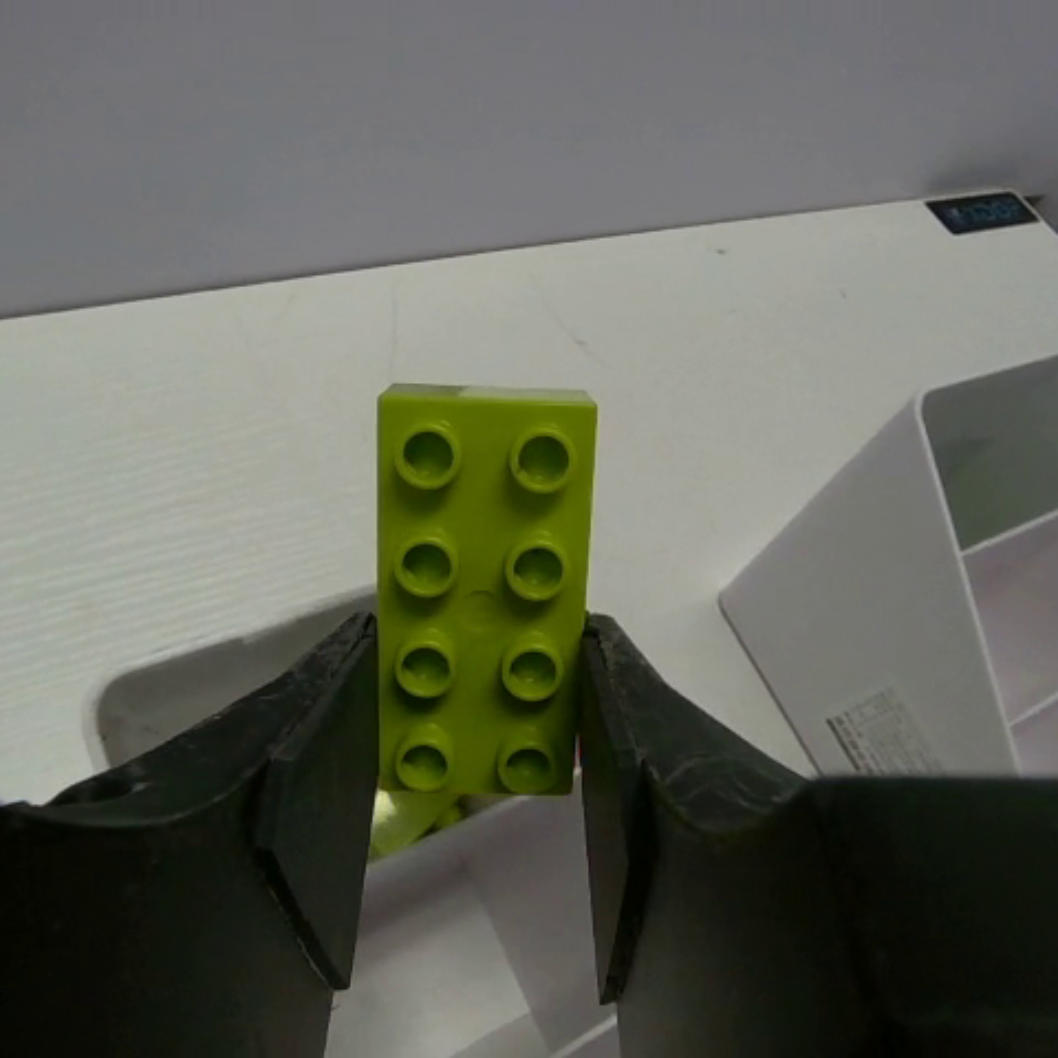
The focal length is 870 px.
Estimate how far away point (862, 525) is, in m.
0.292
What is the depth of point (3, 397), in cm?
32.3
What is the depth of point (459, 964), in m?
0.268
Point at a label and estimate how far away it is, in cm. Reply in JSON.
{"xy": [878, 737], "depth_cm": 31.1}
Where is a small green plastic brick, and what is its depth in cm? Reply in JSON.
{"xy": [481, 468], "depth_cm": 12.9}
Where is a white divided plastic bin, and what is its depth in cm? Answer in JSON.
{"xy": [948, 616], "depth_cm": 26.9}
